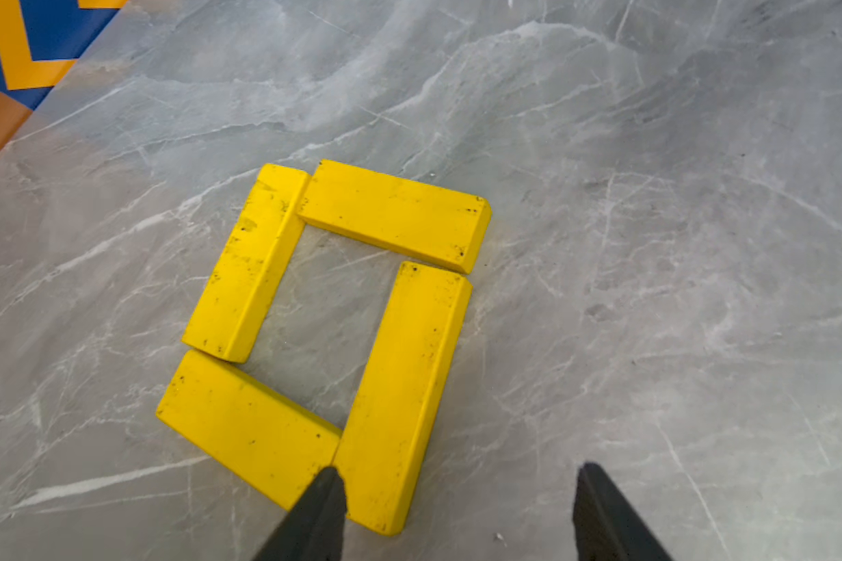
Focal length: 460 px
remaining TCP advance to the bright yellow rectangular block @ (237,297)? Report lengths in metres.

0.115

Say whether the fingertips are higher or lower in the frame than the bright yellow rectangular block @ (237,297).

lower

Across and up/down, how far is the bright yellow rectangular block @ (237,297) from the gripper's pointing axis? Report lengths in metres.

0.105 to the left, then 0.036 down

